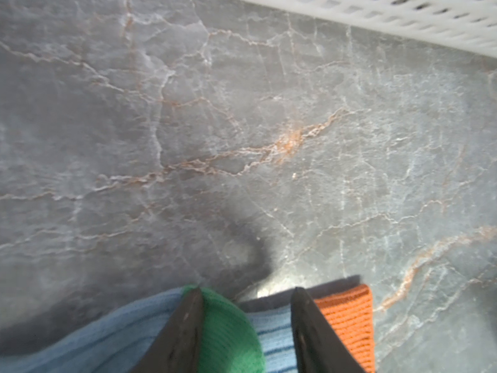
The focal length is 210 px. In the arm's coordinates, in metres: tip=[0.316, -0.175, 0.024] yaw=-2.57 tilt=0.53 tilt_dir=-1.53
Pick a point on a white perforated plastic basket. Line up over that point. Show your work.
White perforated plastic basket: pixel (491, 25)
Where the gripper would land: (237, 290)
Error right in the image ≈ 0.103 m
Error up in the image ≈ 0.112 m
Image right, in the arm's axes = (cos(yaw), sin(yaw)) = (cos(-2.57), sin(-2.57)) = (-0.841, -0.541)
Image up, in the arm's axes = (-sin(yaw), cos(yaw)) = (0.541, -0.841)
Move = error right · image right + error up · image up = 0.103 · (-0.841, -0.541) + 0.112 · (0.541, -0.841) = (-0.026, -0.150) m
New position = tip + move = (0.316, -0.175) + (-0.026, -0.150) = (0.290, -0.325) m
Distance to move = √((-0.026)² + (-0.150)²) = 0.152 m
Lined up before moving (within 0.02 m)? 0.152 ≥ 0.02, so no
